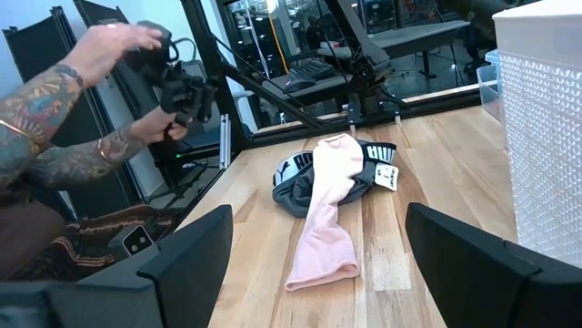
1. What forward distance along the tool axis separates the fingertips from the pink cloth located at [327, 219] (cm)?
23.5 centimeters.
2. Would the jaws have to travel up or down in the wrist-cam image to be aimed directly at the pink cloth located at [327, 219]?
Move the hand down.
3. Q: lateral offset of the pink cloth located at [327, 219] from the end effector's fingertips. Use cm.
Just about 3.1 centimeters right.
